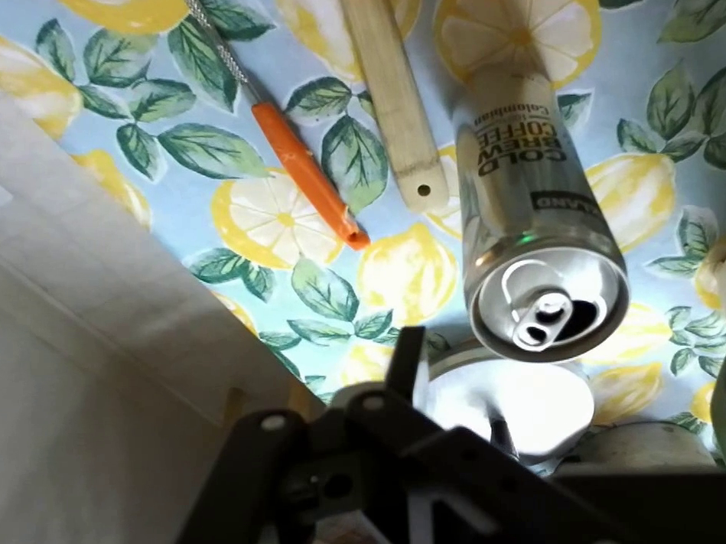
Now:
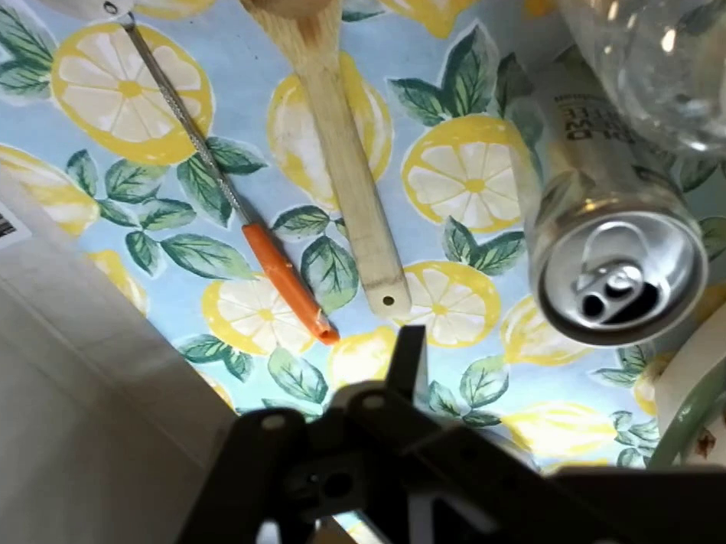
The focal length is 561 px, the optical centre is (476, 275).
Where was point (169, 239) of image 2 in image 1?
[167, 132]
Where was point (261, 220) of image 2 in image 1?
[272, 99]
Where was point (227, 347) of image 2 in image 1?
[245, 262]
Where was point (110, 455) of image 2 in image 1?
[124, 420]
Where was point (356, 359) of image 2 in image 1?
[389, 267]
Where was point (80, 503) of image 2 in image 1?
[100, 469]
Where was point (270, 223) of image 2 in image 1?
[283, 103]
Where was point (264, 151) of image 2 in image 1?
[269, 8]
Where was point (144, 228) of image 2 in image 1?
[137, 119]
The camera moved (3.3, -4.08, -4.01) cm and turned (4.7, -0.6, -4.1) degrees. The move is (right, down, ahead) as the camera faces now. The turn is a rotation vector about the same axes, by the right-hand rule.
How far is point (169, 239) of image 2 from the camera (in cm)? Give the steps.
In image 1: (167, 132)
Lens distortion: small
Corrected for the turn = (167, 132) rotated by (-4.7, 0.6, 4.1) degrees = (189, 160)
Shift in y = 160 - 239 = -79 px
Pixels from centre = 160 - 275 = -115 px
Depth = (focal length * move down - pixels from centre * move ahead) / shift = (561 * (-4.08) - (-115) * (-4.01)) / (-79) = (-2288.88 - 461.15) / (-79) = -2750.03 / (-79) = 34.8 cm
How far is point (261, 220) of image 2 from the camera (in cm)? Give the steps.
In image 1: (272, 99)
Lens distortion: small
Corrected for the turn = (272, 99) rotated by (-4.7, 0.6, 4.1) degrees = (294, 135)
Shift in y = 135 - 220 = -85 px
Pixels from centre = 135 - 275 = -140 px
Depth = (focal length * move down - pixels from centre * move ahead) / shift = (561 * (-4.08) - (-140) * (-4.01)) / (-85) = (-2288.88 - 561.4) / (-85) = -2850.28 / (-85) = 33.5 cm
